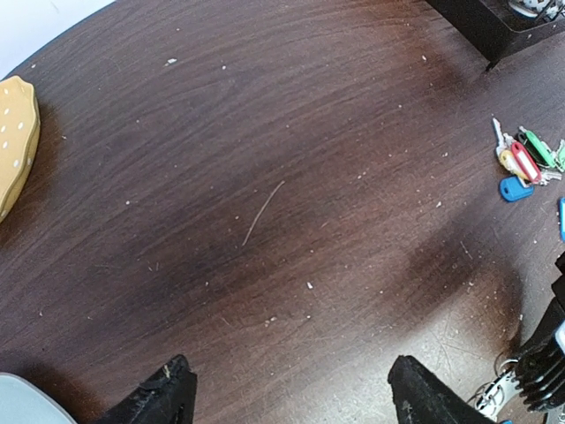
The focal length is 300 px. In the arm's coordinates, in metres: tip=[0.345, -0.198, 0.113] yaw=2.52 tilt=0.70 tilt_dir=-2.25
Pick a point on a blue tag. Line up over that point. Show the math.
Blue tag: pixel (513, 190)
Going straight down, the gripper lands at: (288, 336)
Offset right in the image ≈ 0.209 m
Offset up in the image ≈ 0.110 m
Image right, in the arm's axes = (cos(yaw), sin(yaw)) = (cos(2.52), sin(2.52)) = (-0.813, 0.582)
Image up, in the arm's axes = (-sin(yaw), cos(yaw)) = (-0.582, -0.813)
Move = offset right * image right + offset up * image up = 0.209 * (-0.813, 0.582) + 0.110 * (-0.582, -0.813) = (-0.234, 0.032) m
Goal = tip + move = (0.345, -0.198) + (-0.234, 0.032) = (0.111, -0.166) m
Distance to move = sqrt((-0.234)^2 + 0.032^2) = 0.236 m
Already lined up (within 0.02 m)? 0.236 >= 0.02, so no
